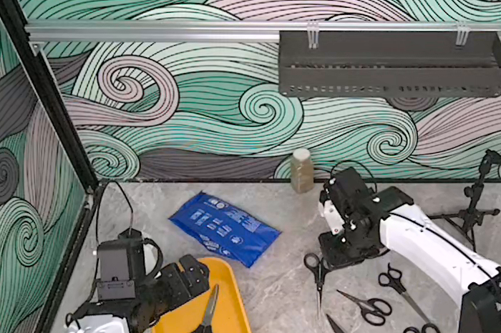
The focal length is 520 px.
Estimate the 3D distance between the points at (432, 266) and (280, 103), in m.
0.588
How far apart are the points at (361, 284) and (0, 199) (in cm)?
68.9
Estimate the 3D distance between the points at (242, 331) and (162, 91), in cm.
54.0
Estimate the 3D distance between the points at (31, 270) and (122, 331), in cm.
53.1
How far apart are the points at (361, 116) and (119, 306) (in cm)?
68.8
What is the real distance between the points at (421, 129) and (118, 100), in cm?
66.5
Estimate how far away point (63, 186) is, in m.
1.165
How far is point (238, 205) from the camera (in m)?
1.189
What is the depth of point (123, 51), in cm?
102.7
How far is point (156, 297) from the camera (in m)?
0.773
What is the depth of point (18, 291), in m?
0.985
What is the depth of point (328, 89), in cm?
105.2
